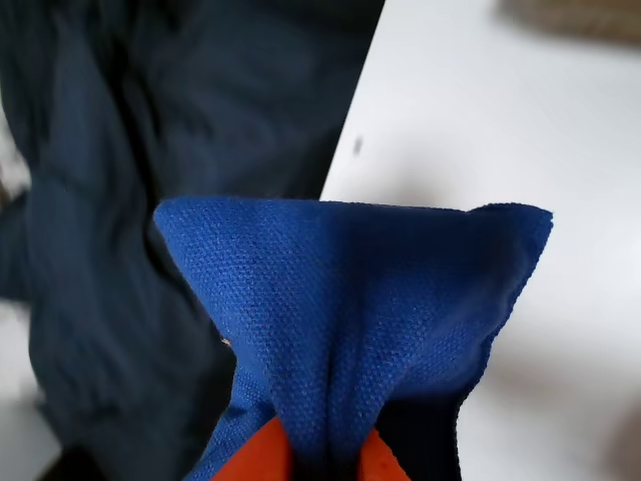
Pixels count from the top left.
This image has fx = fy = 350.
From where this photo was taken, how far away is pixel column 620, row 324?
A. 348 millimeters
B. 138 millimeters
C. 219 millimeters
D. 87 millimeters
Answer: C
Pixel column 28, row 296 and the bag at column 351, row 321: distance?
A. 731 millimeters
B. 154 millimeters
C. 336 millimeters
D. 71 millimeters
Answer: A
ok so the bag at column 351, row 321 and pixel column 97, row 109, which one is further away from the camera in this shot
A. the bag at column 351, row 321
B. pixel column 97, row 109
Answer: B
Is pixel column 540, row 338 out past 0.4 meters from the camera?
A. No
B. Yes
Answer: A
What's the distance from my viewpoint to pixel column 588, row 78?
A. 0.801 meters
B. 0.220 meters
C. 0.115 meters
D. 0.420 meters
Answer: B
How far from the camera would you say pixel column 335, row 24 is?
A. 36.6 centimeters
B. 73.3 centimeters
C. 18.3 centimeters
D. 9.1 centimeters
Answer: A
